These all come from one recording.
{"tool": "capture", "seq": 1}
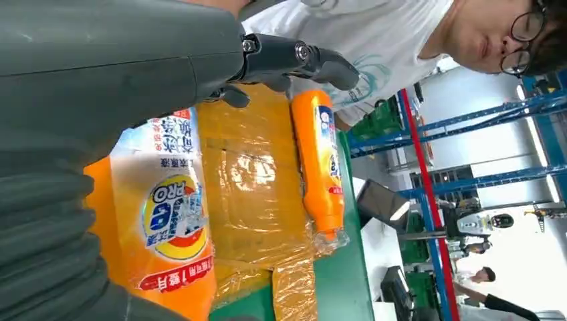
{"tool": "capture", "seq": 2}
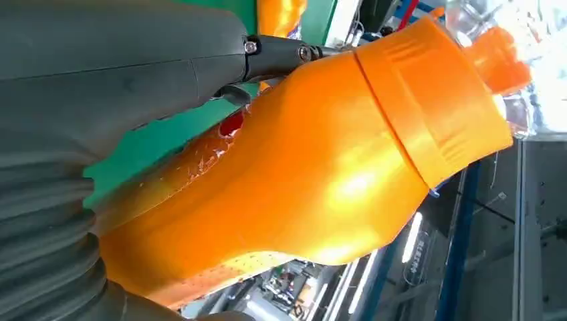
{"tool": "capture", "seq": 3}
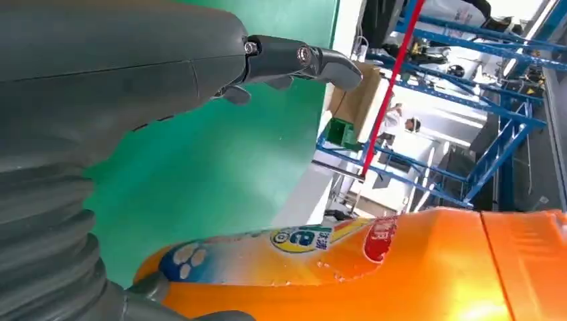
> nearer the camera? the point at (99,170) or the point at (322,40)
point at (99,170)
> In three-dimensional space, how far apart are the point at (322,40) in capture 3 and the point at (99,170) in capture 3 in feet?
1.9
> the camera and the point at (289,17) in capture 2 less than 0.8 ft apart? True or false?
false
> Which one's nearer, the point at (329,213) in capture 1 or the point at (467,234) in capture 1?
point at (329,213) in capture 1
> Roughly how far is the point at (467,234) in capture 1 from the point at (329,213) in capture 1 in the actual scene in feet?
9.2
